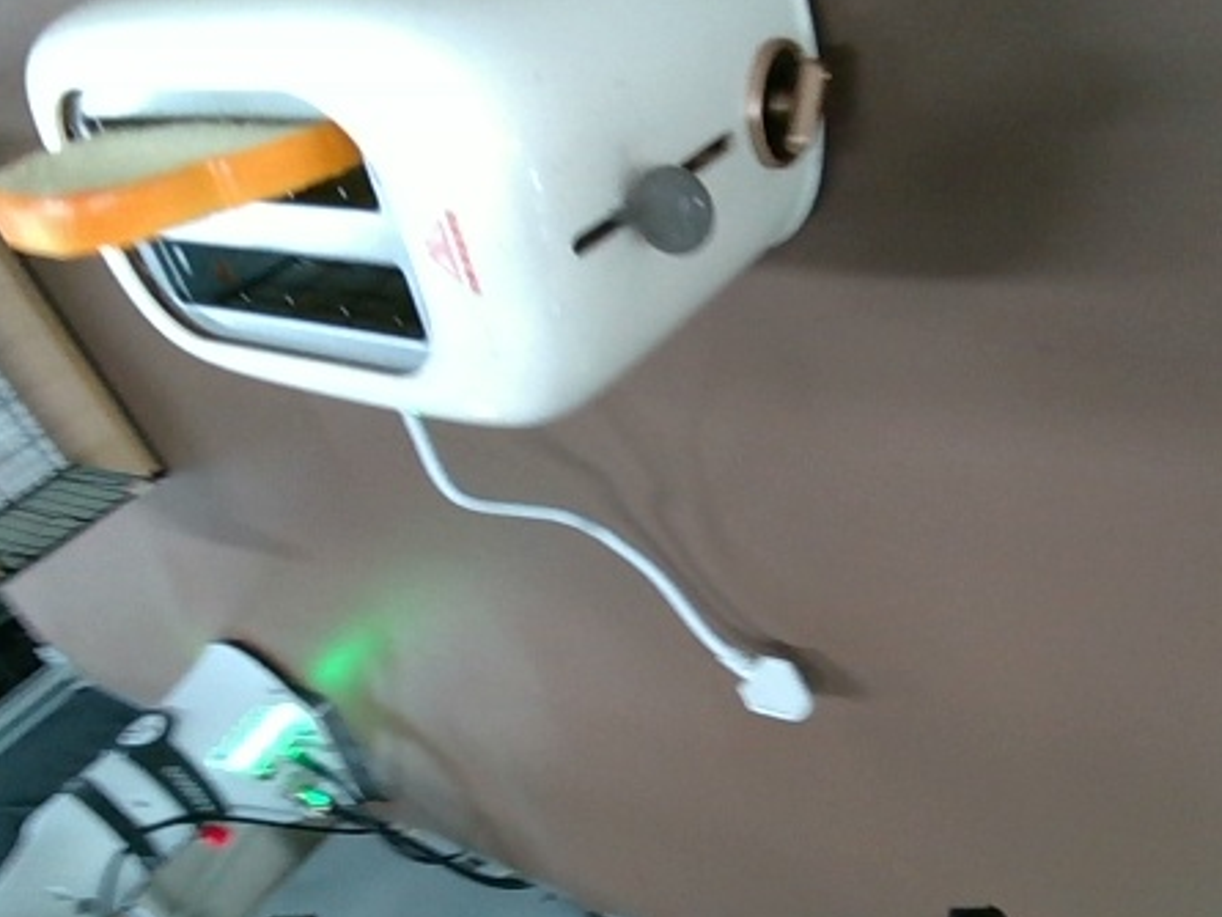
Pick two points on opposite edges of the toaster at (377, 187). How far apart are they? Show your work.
Physical size ~ 26.0 cm
Edge pixels: (125, 290), (810, 12)
Size in the image = sqrt((810 - 125)**2 + (290 - 12)**2) = 739 px
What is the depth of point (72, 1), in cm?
56.8
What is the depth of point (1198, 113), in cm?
31.7
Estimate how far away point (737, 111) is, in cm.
32.2
